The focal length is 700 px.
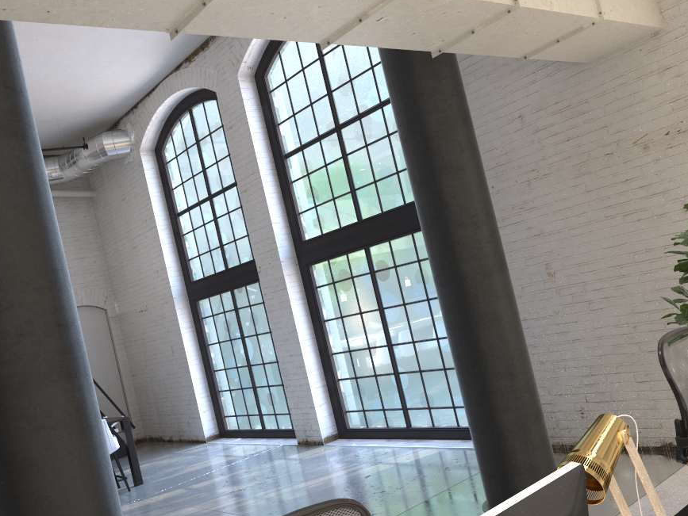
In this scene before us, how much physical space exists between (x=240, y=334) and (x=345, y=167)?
134 inches

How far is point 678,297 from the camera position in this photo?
5155 mm

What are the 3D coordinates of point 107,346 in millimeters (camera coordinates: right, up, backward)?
(-4281, -1608, -12578)

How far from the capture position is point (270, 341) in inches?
382

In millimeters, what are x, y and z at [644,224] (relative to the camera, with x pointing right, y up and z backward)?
(2220, 244, -5273)

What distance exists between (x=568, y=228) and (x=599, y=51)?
54.2 inches

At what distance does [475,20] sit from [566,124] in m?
2.02

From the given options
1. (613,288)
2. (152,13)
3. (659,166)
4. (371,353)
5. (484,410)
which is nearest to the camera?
(152,13)

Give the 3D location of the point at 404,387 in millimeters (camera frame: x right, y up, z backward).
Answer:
(675, -1459, -7860)

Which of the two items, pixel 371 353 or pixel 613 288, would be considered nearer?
pixel 613 288

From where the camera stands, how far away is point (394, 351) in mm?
7894

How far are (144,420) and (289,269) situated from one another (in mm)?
5472

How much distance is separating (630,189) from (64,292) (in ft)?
13.5

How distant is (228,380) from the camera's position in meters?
10.7

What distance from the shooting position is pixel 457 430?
7.27 metres

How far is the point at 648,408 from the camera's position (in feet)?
17.8

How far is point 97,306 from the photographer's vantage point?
12.5m

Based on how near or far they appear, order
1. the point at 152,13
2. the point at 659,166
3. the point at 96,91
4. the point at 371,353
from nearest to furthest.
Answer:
the point at 152,13 → the point at 659,166 → the point at 371,353 → the point at 96,91

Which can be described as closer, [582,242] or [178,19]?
[178,19]

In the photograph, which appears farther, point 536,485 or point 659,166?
point 659,166

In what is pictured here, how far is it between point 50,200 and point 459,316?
9.22 ft

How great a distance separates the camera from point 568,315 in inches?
230

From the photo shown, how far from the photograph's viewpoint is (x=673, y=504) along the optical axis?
4299 millimetres
